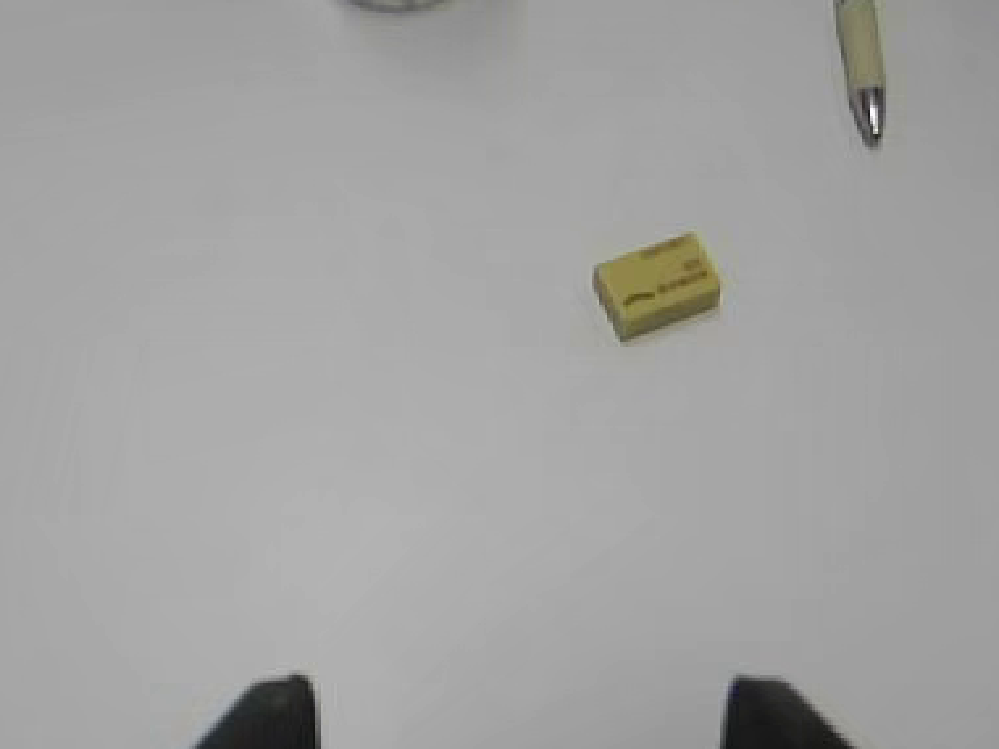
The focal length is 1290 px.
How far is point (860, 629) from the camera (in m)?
0.337
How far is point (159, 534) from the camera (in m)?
0.348
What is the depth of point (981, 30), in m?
0.427
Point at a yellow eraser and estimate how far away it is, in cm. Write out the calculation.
Position in the image: (653, 287)
Opposite edges: (604, 305), (710, 266)
Apparent size = √((710 - 604)² + (305 - 266)²) = 113 px
Actual size ≈ 3.3 cm
Depth = focal length × actual size / apparent size = 1290 × 3.3 / 113 = 37.7 cm
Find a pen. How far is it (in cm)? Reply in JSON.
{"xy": [868, 103], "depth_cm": 40.6}
